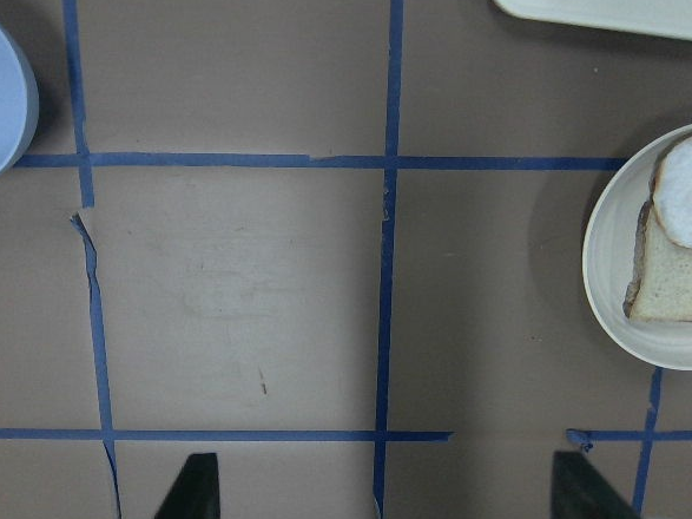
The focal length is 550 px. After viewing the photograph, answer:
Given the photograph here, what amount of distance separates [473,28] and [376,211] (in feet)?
0.504

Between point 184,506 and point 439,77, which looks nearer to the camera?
point 184,506

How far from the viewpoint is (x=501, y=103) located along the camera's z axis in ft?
1.395

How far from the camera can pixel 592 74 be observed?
42.3 cm

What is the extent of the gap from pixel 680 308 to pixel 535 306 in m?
0.113

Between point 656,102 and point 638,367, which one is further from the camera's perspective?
point 638,367

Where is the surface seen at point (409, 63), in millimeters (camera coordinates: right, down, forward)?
(48, -148, 417)

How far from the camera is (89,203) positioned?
1.413 feet

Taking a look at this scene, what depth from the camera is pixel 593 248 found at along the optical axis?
0.439m

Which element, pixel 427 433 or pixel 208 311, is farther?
pixel 427 433

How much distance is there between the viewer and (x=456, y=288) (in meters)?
0.455

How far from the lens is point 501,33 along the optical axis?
415 millimetres

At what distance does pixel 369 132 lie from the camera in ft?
1.400

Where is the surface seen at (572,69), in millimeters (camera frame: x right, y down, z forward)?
(172, -145, 422)

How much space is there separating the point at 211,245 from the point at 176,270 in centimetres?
3.6

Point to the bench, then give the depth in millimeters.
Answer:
(229, 280), 447 millimeters

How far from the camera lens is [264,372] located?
46.5 centimetres

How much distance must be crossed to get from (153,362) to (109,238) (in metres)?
0.110
